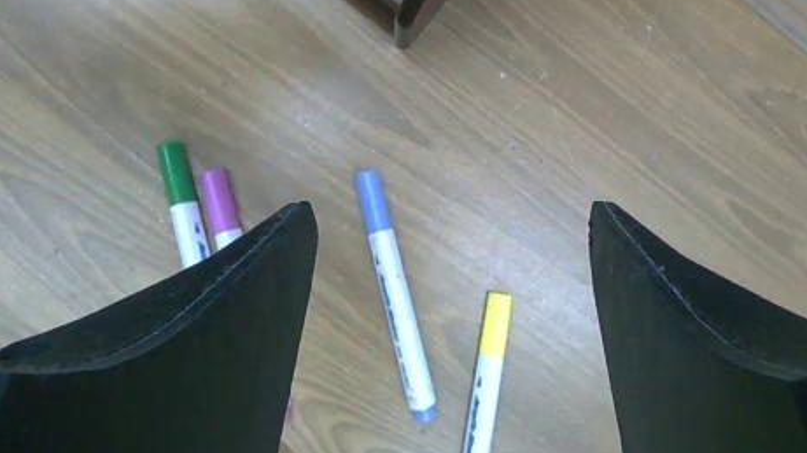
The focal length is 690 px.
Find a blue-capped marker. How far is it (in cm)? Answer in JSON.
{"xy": [370, 184], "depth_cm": 33.7}
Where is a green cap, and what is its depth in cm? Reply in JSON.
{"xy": [170, 151], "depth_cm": 32.5}
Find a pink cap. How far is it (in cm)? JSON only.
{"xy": [221, 210], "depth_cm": 32.4}
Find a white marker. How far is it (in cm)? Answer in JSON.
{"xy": [498, 308], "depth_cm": 33.9}
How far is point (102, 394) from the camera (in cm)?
6.7
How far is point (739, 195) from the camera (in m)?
0.374
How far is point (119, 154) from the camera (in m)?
0.329
